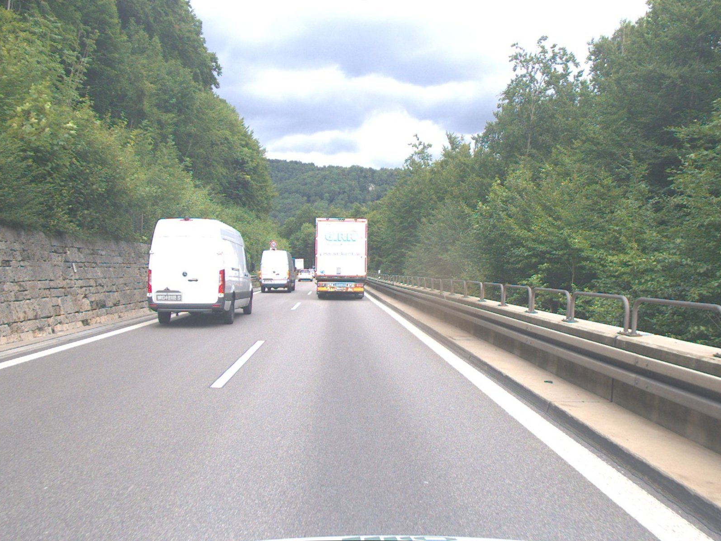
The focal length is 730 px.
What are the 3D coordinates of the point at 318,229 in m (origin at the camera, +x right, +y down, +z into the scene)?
(-2.01, -1.88, 35.22)

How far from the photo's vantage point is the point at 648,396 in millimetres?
7147

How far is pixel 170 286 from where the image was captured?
16999 millimetres

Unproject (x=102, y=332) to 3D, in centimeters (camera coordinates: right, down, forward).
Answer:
(-609, 140, 1718)

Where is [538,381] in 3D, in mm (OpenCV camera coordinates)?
(2277, 1354, 9300)

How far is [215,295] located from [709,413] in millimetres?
13062

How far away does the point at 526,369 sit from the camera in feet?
33.8

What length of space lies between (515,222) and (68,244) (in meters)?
17.1

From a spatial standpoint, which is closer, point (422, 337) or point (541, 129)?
point (422, 337)

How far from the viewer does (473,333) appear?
633 inches

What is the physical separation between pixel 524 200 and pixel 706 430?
85.7 feet

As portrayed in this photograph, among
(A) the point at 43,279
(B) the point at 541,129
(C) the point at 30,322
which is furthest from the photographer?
(B) the point at 541,129

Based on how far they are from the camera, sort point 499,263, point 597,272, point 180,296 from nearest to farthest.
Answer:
point 180,296 < point 597,272 < point 499,263

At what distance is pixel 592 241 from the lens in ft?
83.0

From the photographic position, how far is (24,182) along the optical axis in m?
15.4

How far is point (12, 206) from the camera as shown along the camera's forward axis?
15.1 meters

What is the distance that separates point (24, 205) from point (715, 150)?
1545cm

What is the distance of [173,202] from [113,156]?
29.0ft

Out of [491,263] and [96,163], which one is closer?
[96,163]

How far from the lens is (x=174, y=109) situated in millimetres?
74468

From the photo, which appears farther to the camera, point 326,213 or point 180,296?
point 326,213

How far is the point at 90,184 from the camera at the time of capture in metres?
19.2

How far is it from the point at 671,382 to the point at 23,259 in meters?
13.4
